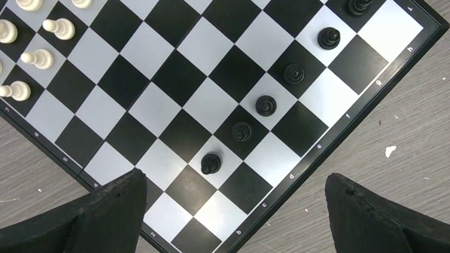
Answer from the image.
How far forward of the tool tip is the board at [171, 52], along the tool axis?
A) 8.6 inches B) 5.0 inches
B) 5.0 inches
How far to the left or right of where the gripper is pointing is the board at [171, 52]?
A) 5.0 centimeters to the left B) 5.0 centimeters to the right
A) 5.0 centimeters to the left
